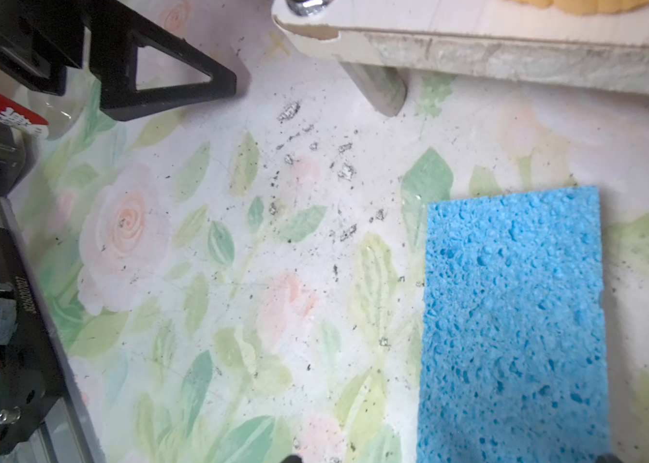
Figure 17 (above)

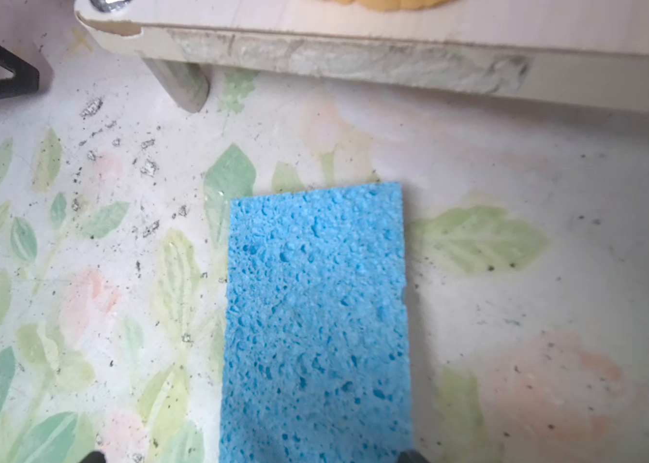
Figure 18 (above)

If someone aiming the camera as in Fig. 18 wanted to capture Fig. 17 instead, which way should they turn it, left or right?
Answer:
left
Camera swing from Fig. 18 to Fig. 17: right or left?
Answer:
left
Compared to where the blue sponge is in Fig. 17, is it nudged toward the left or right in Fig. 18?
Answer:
left
